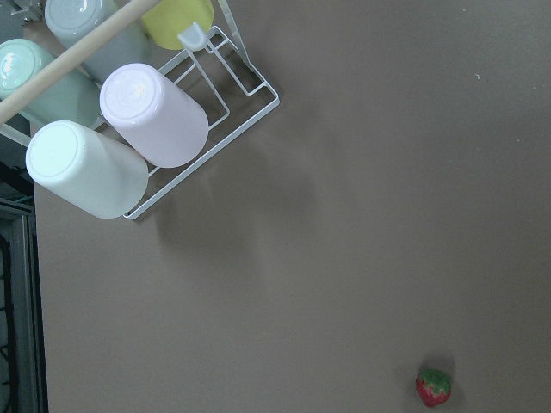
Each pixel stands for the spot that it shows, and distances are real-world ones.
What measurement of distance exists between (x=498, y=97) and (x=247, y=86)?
28.4 cm

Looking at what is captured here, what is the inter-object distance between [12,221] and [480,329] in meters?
1.385

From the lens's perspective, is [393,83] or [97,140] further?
[393,83]

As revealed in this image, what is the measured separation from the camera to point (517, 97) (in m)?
0.438

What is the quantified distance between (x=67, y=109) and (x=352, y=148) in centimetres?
29.3

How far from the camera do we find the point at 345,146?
0.453 meters

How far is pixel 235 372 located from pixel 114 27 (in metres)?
0.344

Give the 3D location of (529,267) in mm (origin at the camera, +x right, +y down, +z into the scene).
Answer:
(255, 59, 402)

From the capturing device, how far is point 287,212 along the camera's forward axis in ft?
1.466

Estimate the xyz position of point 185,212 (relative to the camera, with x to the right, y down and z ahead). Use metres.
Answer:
(-0.104, 0.004, 0.463)

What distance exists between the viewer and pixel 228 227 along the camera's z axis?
45.3cm

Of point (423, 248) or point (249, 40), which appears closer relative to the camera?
point (423, 248)

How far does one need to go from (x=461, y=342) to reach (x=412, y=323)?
0.049 m

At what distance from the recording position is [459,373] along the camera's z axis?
1.282ft

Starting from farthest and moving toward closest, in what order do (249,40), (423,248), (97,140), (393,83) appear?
(249,40), (393,83), (423,248), (97,140)

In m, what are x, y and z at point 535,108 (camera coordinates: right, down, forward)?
(0.281, -0.109, 0.433)

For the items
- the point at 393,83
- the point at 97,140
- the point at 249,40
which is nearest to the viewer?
the point at 97,140

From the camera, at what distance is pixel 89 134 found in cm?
32.3

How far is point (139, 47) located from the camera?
0.397 meters

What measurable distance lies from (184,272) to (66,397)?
0.612 feet

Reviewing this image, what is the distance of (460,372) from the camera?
39.1 centimetres

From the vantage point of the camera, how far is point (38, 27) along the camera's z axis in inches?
21.02
